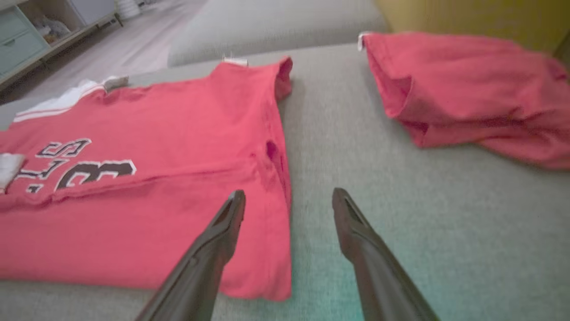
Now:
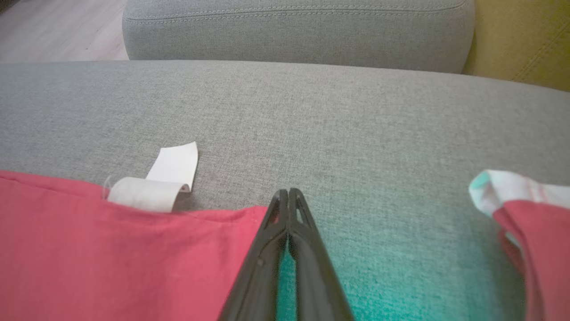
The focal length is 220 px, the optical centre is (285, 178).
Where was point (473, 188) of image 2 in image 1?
[358, 44]
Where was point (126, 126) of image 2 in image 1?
[209, 71]
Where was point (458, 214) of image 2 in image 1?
[361, 62]
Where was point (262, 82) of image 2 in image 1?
[271, 52]
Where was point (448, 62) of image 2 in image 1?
hidden
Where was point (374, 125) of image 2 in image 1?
[326, 51]
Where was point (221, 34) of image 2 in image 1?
[236, 55]
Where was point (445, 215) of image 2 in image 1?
[356, 63]
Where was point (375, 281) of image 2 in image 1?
[330, 80]
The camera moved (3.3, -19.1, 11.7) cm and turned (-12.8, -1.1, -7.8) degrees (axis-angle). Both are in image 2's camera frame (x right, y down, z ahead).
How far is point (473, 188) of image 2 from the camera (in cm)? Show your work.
Match in image 1: (358, 44)
Lens distortion: small
With the camera's turn undone = (358, 44) rotated by (12.8, 1.1, 7.8) degrees = (401, -22)
Shift in y = -22 - 188 = -210 px
Pixels from centre = -22 - 178 = -200 px
Depth = (focal length * move down - pixels from centre * move ahead) / shift = (220 * (-19.1) - (-200) * 11.7) / (-210) = (-4202 - (-2340)) / (-210) = -1862 / (-210) = 8.9 cm
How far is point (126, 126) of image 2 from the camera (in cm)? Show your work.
Match in image 1: (209, 71)
Lens distortion: small
With the camera's turn undone = (209, 71) rotated by (12.8, 1.1, 7.8) degrees = (223, -9)
Shift in y = -9 - 126 = -135 px
Pixels from centre = -9 - 178 = -187 px
Depth = (focal length * move down - pixels from centre * move ahead) / shift = (220 * (-19.1) - (-187) * 11.7) / (-135) = (-4202 - (-2187.9)) / (-135) = -2014.1 / (-135) = 14.9 cm
